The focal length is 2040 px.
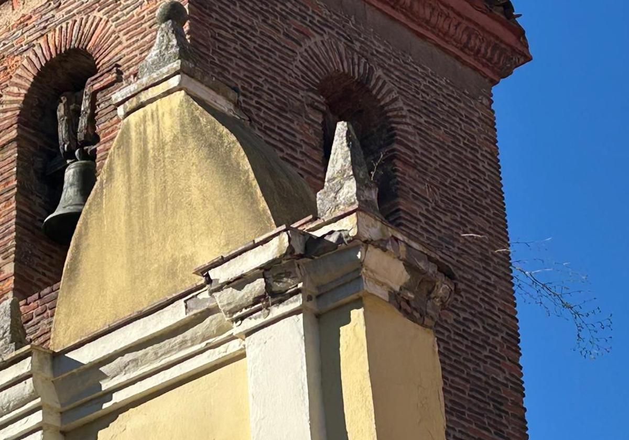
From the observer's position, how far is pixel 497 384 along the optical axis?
49.3 feet

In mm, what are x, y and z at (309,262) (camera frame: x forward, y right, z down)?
(9219, -22, 193)

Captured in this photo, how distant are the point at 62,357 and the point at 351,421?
1840mm

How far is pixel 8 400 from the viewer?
32.7 feet

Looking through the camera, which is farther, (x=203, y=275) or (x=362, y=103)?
(x=362, y=103)

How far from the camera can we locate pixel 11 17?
15.3 m

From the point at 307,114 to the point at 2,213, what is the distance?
228cm

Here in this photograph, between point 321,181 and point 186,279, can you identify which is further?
point 321,181

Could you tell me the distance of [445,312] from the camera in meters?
14.7

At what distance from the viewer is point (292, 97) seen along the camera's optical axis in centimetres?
1462

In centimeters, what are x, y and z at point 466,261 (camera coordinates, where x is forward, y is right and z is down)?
(1535, 114, 31)

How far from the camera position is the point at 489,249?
1569cm

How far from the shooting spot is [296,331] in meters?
9.09

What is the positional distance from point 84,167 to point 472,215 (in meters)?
3.36

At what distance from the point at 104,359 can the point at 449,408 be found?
5014 mm

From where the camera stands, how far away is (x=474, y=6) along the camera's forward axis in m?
16.5

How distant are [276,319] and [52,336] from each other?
5.25ft

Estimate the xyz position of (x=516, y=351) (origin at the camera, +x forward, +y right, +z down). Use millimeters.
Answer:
(15414, 1523, 994)

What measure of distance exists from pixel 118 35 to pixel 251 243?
17.8 feet

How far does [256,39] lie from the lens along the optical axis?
571 inches

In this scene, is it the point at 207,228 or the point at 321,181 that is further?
the point at 321,181
